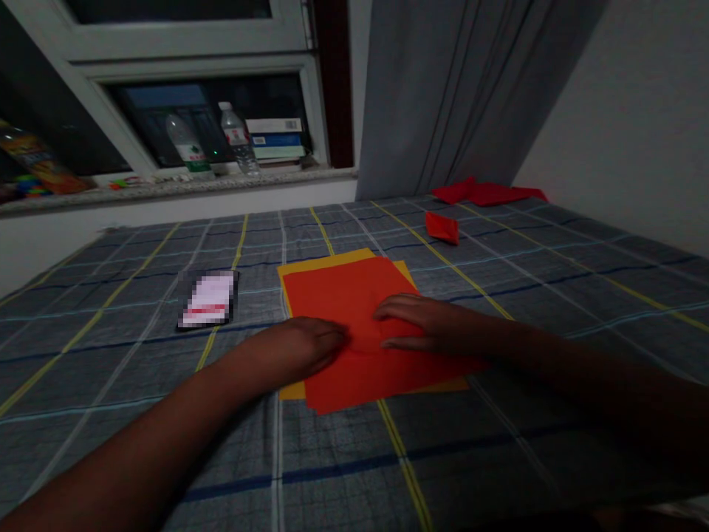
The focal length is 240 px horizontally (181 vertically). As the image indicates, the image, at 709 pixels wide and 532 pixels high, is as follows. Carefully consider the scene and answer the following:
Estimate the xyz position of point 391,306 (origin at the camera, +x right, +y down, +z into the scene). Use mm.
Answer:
(47, 69, 309)

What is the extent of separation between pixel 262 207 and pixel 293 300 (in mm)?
543

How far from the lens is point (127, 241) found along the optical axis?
24.75 inches

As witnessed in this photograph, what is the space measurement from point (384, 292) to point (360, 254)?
14.9 centimetres

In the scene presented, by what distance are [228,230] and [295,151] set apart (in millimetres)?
383

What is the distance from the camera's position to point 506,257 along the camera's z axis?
1.619ft

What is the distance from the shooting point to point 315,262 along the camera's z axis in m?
0.503

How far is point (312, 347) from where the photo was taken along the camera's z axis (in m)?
0.245

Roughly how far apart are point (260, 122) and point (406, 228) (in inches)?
23.07

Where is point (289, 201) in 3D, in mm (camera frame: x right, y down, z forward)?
(-218, -289, 780)

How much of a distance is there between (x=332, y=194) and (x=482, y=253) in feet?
1.760

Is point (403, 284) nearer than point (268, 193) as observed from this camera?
Yes

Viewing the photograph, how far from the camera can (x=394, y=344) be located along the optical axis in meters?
0.279

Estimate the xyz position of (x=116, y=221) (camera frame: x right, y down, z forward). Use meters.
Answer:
(-0.763, -0.188, 0.708)

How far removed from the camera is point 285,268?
1.595ft

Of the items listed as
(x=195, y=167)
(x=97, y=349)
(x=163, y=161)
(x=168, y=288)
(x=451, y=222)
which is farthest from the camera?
(x=163, y=161)

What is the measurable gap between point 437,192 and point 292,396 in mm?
784

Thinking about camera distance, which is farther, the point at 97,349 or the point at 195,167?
the point at 195,167

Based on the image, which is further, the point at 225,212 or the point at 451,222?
the point at 225,212

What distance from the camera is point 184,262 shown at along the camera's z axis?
52.5 centimetres

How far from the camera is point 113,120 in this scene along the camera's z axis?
62.6 cm

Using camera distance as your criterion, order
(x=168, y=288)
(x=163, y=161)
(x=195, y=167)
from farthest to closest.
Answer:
(x=163, y=161)
(x=195, y=167)
(x=168, y=288)

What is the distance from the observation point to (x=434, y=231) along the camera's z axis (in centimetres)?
58.6
